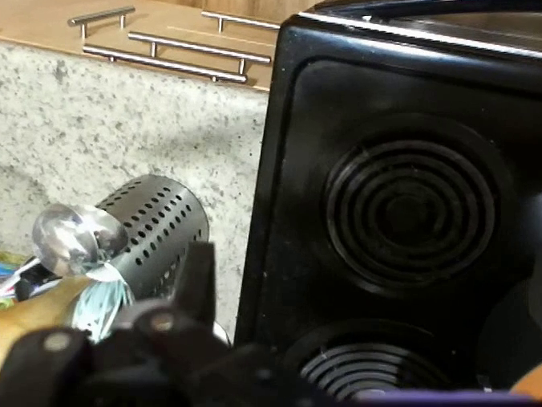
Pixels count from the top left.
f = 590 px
### The spot at pixel (508, 218) — depth? [inches] Return JSON.
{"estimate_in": 20.6}

### Who's closer to the camera, the spot at pixel (200, 308) or the spot at pixel (14, 130)? Return JSON.
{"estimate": "spot at pixel (200, 308)"}

### Depth of the spot at pixel (11, 283) from the viewer? [inches] Return JSON.
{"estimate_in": 18.6}

### For the spot at pixel (371, 59) and the spot at pixel (219, 395), whose distance to the camera is larger? Return JSON.
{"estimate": "spot at pixel (371, 59)"}

